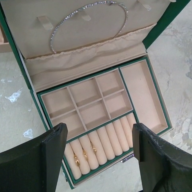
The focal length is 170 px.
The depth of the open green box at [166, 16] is 0.266 m.
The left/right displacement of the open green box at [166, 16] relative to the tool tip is 0.095 m to the right.
